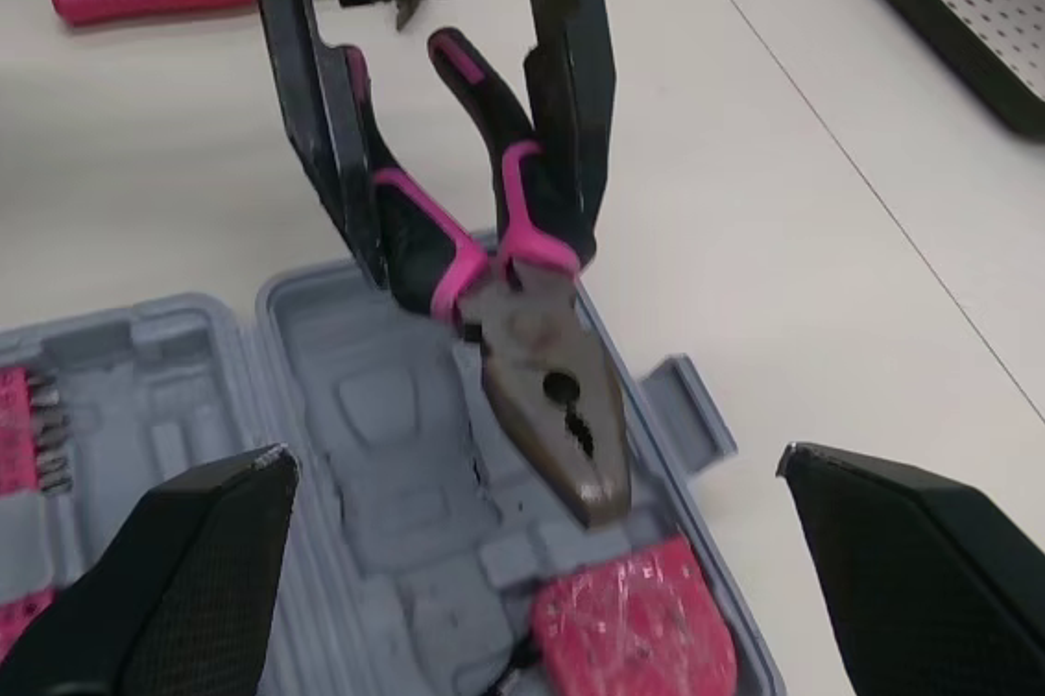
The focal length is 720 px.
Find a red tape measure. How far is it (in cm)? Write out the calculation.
Position in the image: (634, 648)
Opposite edges: (553, 691), (723, 620)
Size in the image = √((723 − 553)² + (691 − 620)²) = 184 px
Real size ≈ 5.8 cm
Distance from the camera = focal length × real size / size in the image = 720 × 5.8 / 184 = 22.7 cm
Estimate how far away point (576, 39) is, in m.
0.158
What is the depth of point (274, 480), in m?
0.092
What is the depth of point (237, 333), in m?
0.250
